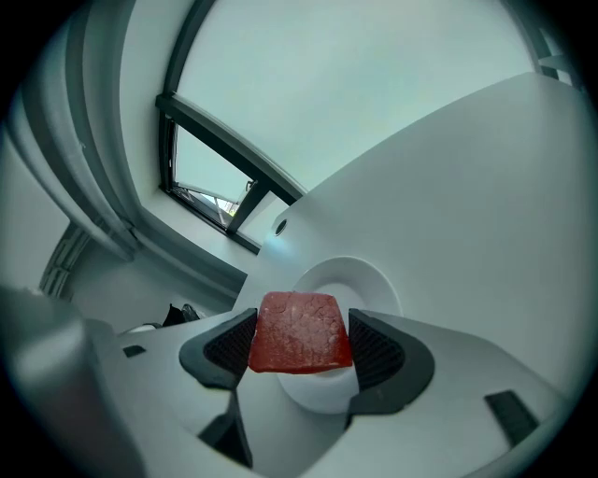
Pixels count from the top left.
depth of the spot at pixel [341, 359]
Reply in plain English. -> The spot at pixel [341, 359] lies at roughly 63 millimeters from the camera.
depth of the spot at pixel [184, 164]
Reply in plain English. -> The spot at pixel [184, 164] lies at roughly 959 millimeters from the camera.
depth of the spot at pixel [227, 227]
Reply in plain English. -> The spot at pixel [227, 227] lies at roughly 1387 millimeters from the camera.
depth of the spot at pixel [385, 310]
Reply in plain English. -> The spot at pixel [385, 310] lies at roughly 104 millimeters from the camera.
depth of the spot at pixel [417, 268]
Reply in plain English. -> The spot at pixel [417, 268] lies at roughly 106 millimeters from the camera.
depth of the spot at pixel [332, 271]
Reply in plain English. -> The spot at pixel [332, 271] lies at roughly 175 millimeters from the camera.
